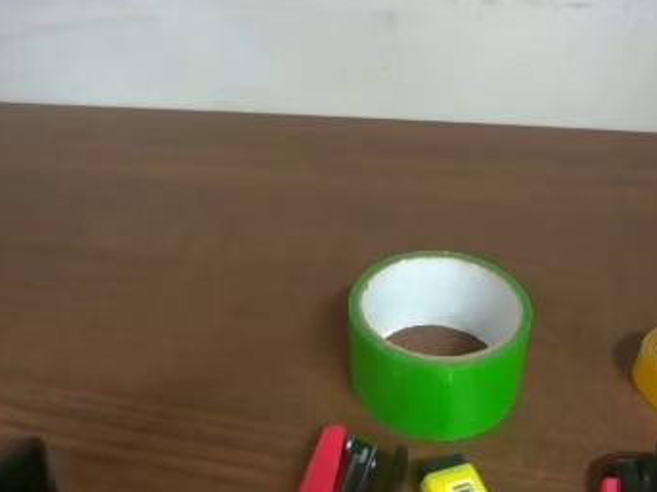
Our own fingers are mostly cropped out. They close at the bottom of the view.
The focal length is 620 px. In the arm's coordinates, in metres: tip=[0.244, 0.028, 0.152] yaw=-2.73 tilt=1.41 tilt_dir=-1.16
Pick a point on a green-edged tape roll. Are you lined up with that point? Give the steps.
Green-edged tape roll: at (441, 397)
Spot straight below the gripper: below the picture
Error right in the picture ~ 0.035 m
Error up in the picture ~ 0.133 m
Picture right, in the arm's axes = (cos(yaw), sin(yaw)) = (cos(-2.73), sin(-2.73)) = (-0.916, -0.400)
Picture up, in the arm's axes = (-sin(yaw), cos(yaw)) = (0.400, -0.916)
Move = error right * picture right + error up * picture up = 0.035 * (-0.916, -0.400) + 0.133 * (0.400, -0.916) = (0.021, -0.136) m
Goal = tip + move = (0.244, 0.028) + (0.021, -0.136) = (0.265, -0.108) m
Distance to move = sqrt(0.021**2 + (-0.136)**2) = 0.138 m
Lined up (within 0.02 m)? 0.138 >= 0.02, so no
